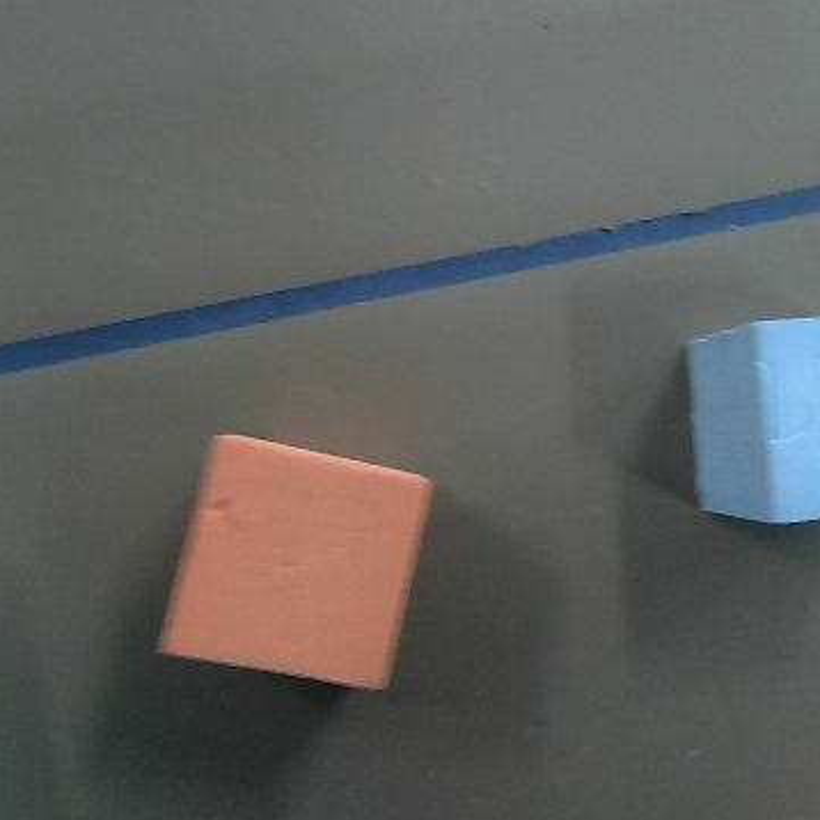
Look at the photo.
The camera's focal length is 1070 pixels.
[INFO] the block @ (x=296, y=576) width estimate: 64 millimetres
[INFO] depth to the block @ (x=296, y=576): 301 millimetres
